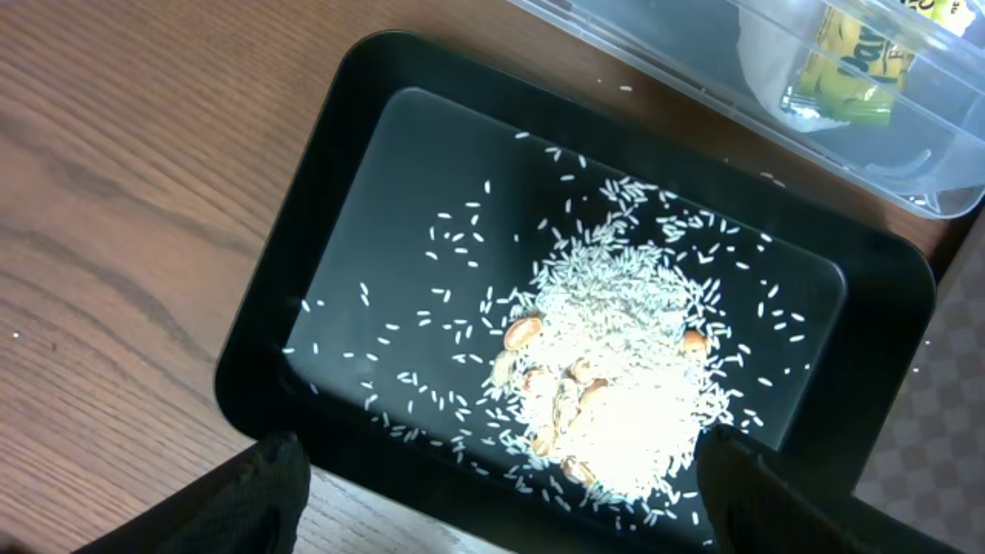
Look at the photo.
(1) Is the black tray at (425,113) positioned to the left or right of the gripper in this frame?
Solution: left
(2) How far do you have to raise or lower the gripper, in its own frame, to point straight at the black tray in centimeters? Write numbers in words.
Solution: up four centimetres
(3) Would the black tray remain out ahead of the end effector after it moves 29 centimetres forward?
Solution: no
